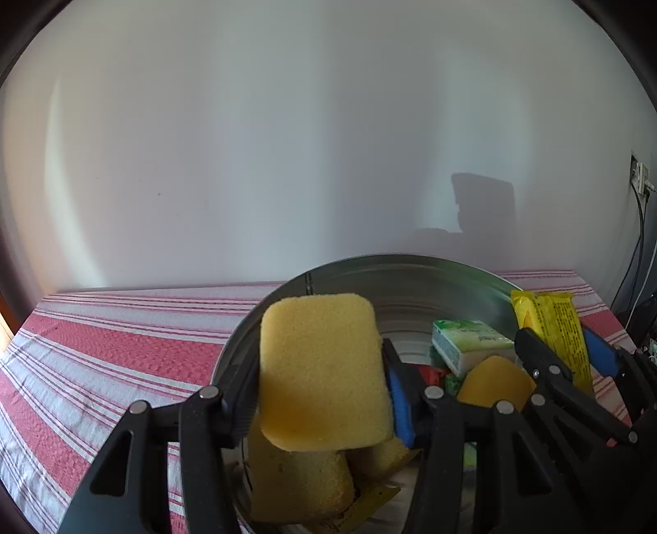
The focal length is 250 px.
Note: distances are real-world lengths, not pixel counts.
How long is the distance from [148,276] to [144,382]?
0.181 m

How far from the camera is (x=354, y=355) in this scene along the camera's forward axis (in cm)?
9.3

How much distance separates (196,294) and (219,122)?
0.588 feet

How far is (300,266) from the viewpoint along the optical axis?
268mm

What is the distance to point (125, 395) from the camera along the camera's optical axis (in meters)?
0.142

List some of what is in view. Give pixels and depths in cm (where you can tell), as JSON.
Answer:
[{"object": "green-and-white packet", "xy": [468, 342]}, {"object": "yellow sponge", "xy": [323, 369], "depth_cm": 8.9}, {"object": "big round metal basin", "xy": [410, 279], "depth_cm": 17.7}, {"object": "whole table", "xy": [102, 350]}]

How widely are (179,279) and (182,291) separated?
35 millimetres

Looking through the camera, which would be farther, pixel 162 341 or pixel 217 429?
pixel 162 341

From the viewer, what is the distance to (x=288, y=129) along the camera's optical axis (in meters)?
0.188

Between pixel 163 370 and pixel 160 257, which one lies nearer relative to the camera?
pixel 163 370

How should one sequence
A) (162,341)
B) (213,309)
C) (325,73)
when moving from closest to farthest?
(325,73) → (162,341) → (213,309)

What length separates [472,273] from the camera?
0.558 feet

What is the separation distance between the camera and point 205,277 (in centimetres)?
28.0

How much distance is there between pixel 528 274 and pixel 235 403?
1.177 ft

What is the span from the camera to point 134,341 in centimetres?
19.2

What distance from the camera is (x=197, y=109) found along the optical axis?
0.564 ft

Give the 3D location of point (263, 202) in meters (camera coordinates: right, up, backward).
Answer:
(-0.056, 0.075, -0.228)

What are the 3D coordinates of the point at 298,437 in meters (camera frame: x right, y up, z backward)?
(-0.008, -0.055, -0.076)
